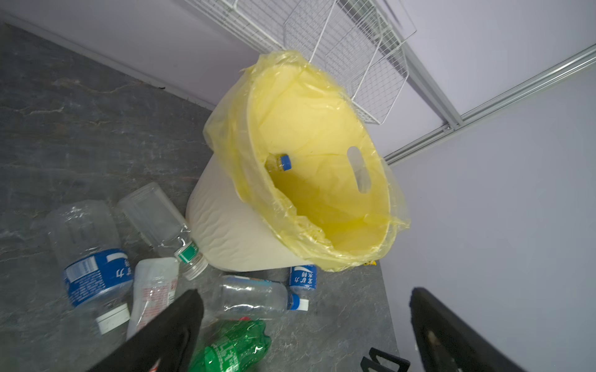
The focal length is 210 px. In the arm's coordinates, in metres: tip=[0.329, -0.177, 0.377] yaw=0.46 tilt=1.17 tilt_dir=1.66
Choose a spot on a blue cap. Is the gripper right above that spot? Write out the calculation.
Blue cap: at (286, 164)
Going straight down, the gripper lands at: (148, 321)
Offset right in the image ≈ 0.152 m
Offset up in the image ≈ 0.276 m
Image right, in the arm's axes = (cos(yaw), sin(yaw)) = (cos(0.46), sin(0.46)) = (0.896, 0.444)
Image up, in the arm's axes = (-sin(yaw), cos(yaw)) = (-0.444, 0.896)
Move = offset right × image right + offset up × image up = 0.152 × (0.896, 0.444) + 0.276 × (-0.444, 0.896) = (0.014, 0.315) m
Target = tip + move = (0.329, -0.177) + (0.014, 0.315) = (0.343, 0.138) m
Distance to move = √(0.014² + 0.315²) = 0.315 m
Lined up (within 0.02 m)? 0.315 ≥ 0.02, so no
